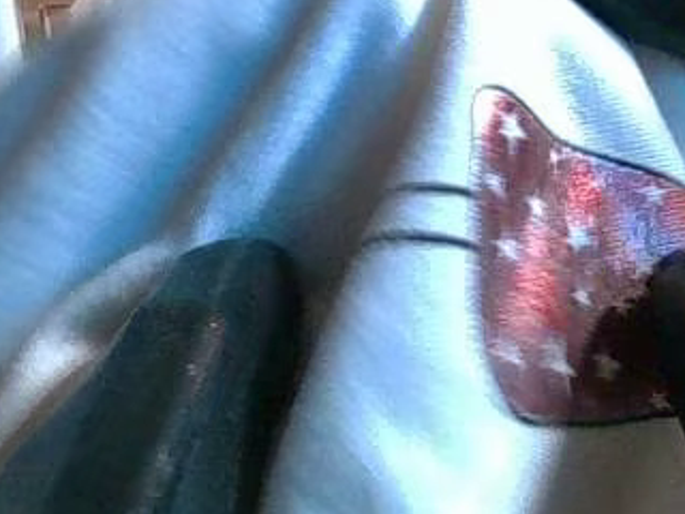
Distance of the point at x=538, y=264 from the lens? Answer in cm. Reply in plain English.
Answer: I'd estimate 9.4 cm.
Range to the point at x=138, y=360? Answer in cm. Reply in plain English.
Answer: Its depth is about 7.4 cm.
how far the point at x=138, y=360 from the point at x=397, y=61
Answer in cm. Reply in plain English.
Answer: About 4.4 cm apart.
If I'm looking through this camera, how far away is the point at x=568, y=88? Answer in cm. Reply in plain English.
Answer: 10.1 cm.
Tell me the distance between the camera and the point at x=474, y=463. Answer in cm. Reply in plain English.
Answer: It's about 8.5 cm away.
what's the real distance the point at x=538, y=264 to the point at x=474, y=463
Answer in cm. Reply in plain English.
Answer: approx 2.3 cm
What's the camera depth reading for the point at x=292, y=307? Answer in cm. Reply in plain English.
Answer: Roughly 9.1 cm.
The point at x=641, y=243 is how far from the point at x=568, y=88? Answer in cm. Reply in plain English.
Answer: That's roughly 2.0 cm.
